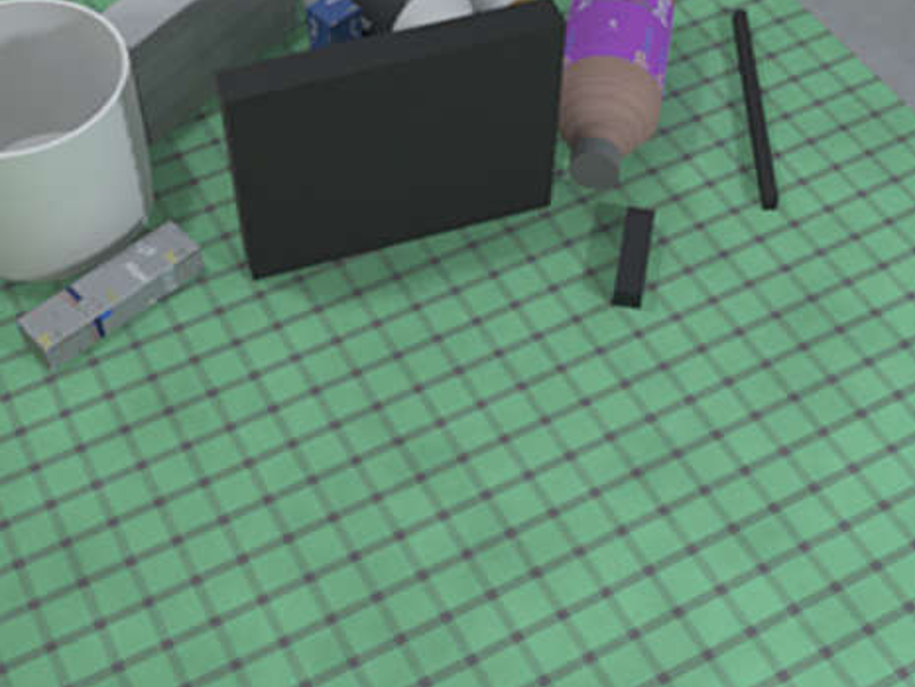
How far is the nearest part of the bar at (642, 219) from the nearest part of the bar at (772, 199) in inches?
3 inches
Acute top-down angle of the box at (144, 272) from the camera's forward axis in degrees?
45°
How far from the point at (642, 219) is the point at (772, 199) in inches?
3 inches
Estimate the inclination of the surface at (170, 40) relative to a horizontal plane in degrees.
90°
